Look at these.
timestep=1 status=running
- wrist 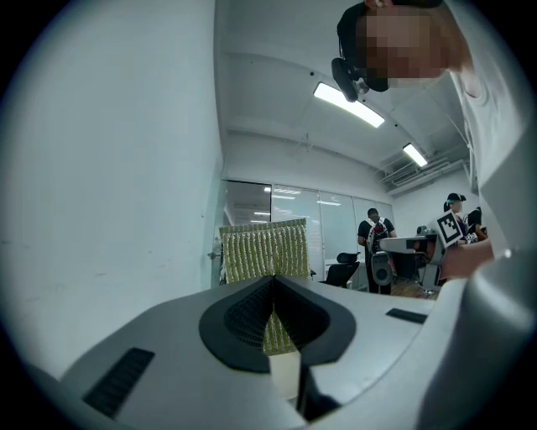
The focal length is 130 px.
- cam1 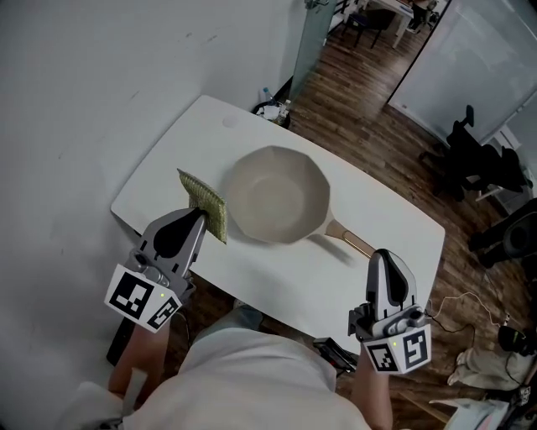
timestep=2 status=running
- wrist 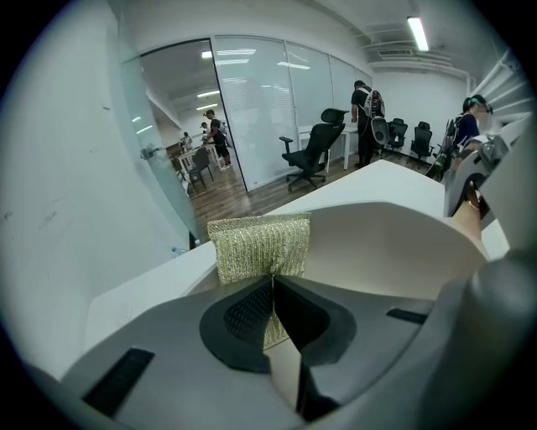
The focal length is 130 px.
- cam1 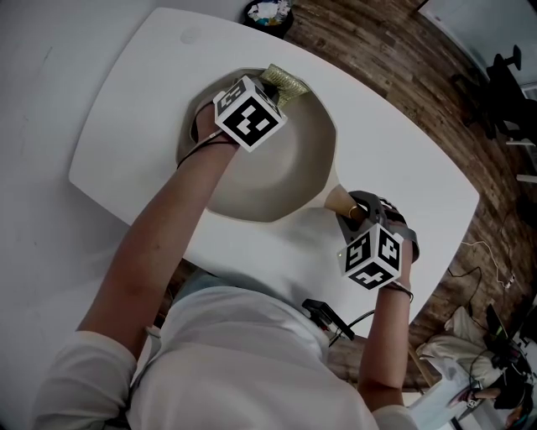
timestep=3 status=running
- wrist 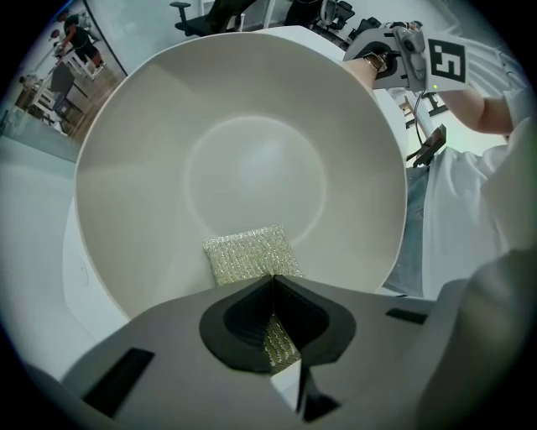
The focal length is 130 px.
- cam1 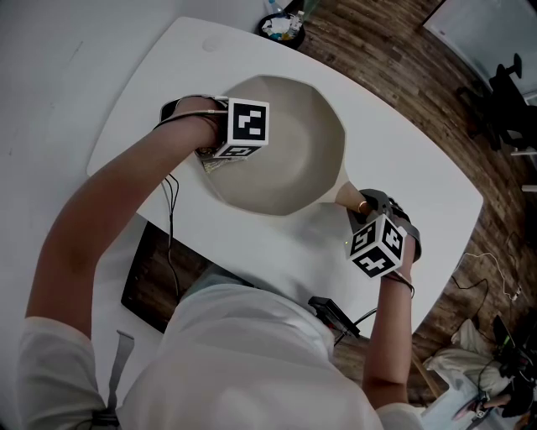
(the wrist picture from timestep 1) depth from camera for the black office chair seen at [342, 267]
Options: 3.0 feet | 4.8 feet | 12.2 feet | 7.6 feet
4.8 feet
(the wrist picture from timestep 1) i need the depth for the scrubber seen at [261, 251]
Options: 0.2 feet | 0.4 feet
0.4 feet
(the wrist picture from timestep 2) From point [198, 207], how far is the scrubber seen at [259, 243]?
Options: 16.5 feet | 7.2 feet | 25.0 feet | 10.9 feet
7.2 feet
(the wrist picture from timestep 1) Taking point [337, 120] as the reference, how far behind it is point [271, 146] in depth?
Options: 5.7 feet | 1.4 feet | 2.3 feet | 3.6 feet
2.3 feet
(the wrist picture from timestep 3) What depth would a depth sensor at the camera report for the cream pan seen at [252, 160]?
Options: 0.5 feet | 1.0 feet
0.5 feet
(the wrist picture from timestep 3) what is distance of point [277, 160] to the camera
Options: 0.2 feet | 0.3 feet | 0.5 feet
0.5 feet
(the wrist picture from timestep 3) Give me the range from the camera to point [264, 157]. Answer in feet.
0.5 feet.
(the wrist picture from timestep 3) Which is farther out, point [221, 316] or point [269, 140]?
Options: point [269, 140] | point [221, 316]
point [269, 140]
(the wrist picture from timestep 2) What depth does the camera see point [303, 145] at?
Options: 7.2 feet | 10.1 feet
7.2 feet
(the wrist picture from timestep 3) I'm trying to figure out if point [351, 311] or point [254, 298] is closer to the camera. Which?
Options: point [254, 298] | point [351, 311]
point [351, 311]
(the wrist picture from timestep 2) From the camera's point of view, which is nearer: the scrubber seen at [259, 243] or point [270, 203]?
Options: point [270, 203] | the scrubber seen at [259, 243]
the scrubber seen at [259, 243]
